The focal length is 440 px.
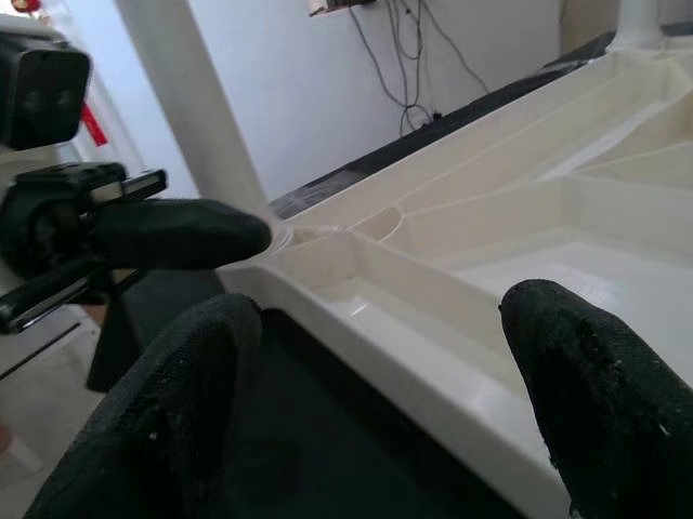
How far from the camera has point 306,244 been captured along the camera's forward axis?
27.2 centimetres

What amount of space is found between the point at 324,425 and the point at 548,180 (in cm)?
19.4

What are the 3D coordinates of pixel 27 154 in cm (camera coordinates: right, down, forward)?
(-14.2, -4.5, 19.5)

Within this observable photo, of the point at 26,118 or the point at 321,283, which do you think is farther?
the point at 321,283

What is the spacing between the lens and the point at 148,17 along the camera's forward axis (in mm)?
208

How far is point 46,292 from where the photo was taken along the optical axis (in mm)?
170

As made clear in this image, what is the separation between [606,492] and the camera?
6.5cm

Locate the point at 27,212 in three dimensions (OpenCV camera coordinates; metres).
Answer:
(-0.128, -0.017, 0.175)

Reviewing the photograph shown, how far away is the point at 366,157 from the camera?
500 millimetres

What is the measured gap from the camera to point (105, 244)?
189 mm

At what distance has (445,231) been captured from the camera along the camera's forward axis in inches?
10.79

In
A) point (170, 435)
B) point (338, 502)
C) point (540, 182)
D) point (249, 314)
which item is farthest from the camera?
point (540, 182)

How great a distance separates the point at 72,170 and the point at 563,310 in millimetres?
199

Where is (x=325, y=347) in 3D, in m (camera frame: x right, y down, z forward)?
(-0.011, 0.051, 0.241)

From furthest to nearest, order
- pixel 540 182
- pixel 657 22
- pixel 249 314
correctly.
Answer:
pixel 657 22, pixel 540 182, pixel 249 314

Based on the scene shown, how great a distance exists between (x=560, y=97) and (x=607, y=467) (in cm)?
44.0

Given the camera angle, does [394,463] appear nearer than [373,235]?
Yes

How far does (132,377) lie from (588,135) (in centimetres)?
41.0

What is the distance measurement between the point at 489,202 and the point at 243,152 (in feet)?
0.50

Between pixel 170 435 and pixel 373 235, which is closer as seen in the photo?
pixel 170 435

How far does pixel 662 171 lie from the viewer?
0.881 feet

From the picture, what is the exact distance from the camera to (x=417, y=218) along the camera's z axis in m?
0.27

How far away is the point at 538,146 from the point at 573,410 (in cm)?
33.1
